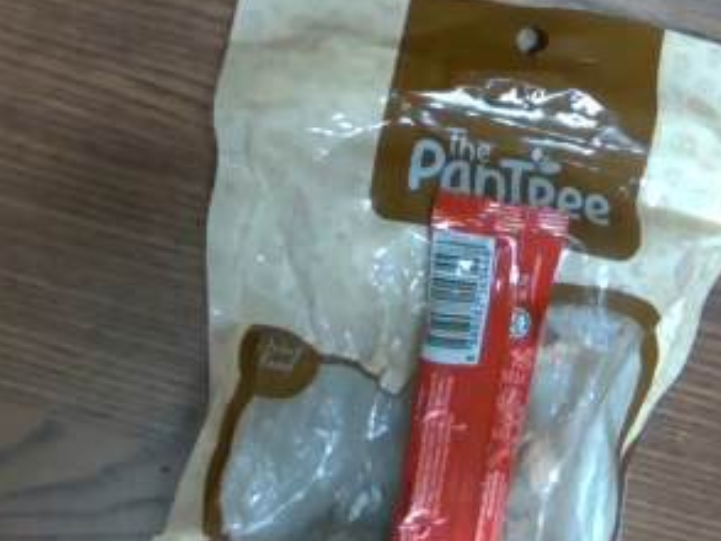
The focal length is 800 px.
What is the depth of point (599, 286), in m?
0.202
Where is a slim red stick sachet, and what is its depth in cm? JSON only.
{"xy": [466, 438], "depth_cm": 20.3}
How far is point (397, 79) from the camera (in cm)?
20.3
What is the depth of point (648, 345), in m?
0.219
